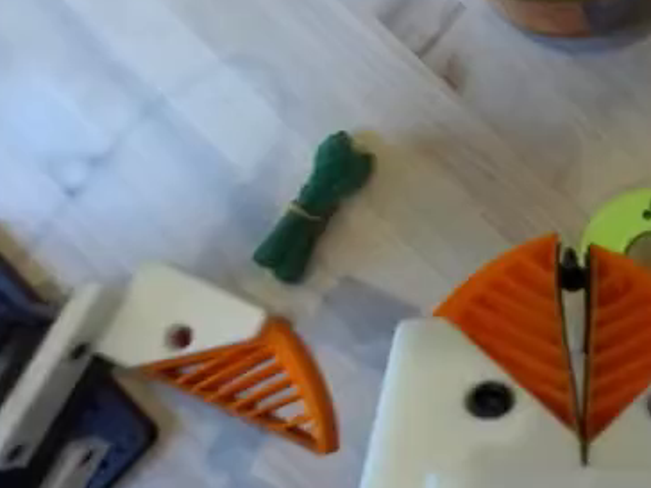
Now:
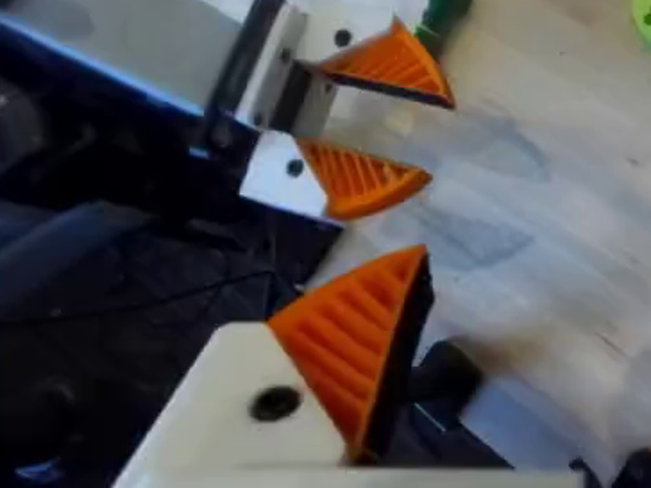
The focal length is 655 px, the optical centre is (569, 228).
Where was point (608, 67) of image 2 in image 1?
hidden
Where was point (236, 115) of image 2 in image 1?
out of view
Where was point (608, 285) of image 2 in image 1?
out of view
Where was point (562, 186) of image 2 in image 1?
hidden
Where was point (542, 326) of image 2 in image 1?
out of view
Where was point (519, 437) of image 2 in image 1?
out of view
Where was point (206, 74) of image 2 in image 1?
out of view
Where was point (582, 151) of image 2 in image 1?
hidden
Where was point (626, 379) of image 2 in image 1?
out of view
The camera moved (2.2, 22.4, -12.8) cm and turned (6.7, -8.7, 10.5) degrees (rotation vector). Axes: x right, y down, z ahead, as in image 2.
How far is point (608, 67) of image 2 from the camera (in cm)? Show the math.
Same point in image 1: hidden, so can't triangulate
Depth by eye ≈ 51.7 cm
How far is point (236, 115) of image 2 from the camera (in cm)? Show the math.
Same point in image 1: out of view, so can't triangulate
Depth by eye ≈ 35.0 cm
